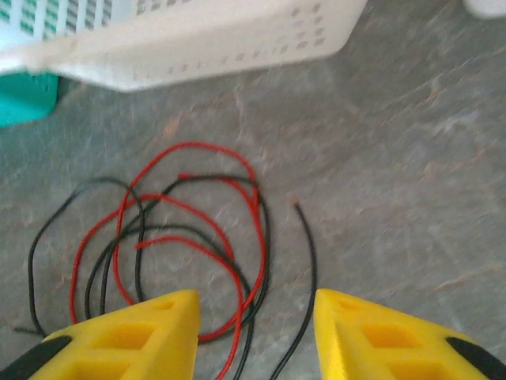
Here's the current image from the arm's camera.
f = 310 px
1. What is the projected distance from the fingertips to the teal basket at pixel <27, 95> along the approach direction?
approx. 19.6 cm
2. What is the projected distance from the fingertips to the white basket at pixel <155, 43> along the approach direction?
approx. 8.8 cm
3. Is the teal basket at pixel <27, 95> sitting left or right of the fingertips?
left
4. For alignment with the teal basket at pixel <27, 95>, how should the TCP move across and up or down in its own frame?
left: 19.3 cm, up: 2.9 cm
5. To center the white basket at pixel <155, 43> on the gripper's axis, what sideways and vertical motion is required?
left: 4.7 cm, up: 7.0 cm
